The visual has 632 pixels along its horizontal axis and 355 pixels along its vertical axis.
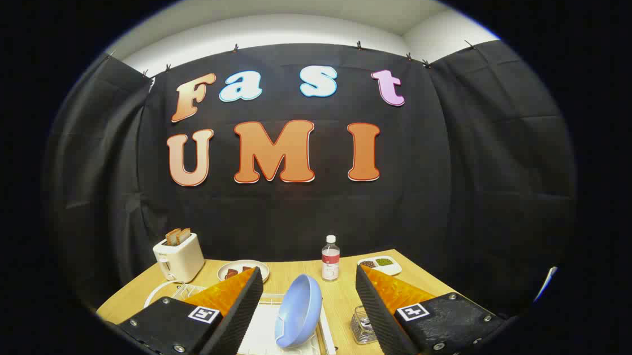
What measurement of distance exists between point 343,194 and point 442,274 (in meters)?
0.81

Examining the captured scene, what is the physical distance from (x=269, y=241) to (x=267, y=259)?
107mm

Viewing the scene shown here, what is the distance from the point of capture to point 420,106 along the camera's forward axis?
80.0 centimetres

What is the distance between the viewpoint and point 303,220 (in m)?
0.75

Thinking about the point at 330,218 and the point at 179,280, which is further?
the point at 330,218

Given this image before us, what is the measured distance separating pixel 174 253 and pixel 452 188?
1.19 metres

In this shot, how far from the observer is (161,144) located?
2.179ft

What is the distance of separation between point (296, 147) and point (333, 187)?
9.56 inches

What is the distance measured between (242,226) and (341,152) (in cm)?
55.8

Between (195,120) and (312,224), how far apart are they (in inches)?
30.41

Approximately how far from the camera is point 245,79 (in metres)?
0.72

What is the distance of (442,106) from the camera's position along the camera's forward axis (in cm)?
75.7

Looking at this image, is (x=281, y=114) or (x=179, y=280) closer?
(x=179, y=280)

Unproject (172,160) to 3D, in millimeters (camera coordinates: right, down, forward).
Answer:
(-671, -112, 681)

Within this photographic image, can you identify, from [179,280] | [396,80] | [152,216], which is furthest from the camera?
[396,80]

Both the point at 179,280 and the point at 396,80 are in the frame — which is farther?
the point at 396,80

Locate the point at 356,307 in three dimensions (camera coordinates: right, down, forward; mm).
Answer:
(113, 384, 360)

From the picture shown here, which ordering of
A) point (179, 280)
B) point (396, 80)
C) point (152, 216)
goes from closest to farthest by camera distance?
point (179, 280) → point (152, 216) → point (396, 80)

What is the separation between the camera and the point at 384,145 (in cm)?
79.7

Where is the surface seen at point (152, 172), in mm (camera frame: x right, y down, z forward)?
(-792, -55, 644)

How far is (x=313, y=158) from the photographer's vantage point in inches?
29.88

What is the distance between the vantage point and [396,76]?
0.81m

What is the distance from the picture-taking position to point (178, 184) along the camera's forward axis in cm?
68.8
